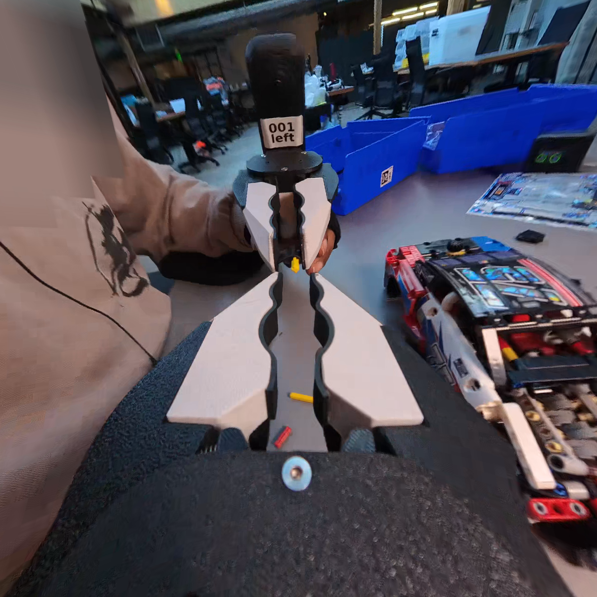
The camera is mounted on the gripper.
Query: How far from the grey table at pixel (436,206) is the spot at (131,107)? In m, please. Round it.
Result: 3.92 meters
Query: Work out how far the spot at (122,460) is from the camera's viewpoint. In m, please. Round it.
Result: 0.05 meters
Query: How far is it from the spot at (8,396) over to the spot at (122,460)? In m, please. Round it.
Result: 0.18 meters
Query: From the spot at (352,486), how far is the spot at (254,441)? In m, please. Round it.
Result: 0.16 meters
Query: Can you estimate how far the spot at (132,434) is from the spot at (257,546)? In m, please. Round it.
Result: 0.04 meters
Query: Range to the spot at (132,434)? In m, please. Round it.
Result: 0.06 meters
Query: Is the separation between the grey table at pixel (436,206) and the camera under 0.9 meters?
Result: Yes
